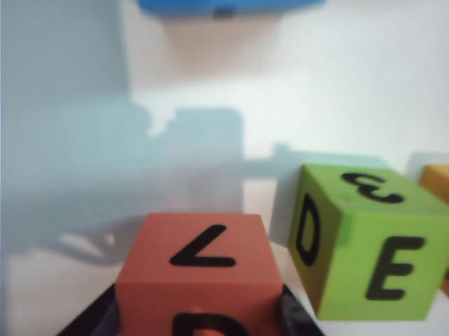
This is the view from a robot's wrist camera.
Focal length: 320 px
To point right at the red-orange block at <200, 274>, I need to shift 0.1 cm right and 0.8 cm up.
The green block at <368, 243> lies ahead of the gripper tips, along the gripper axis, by 2.7 cm.
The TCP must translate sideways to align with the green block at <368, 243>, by 6.1 cm right.
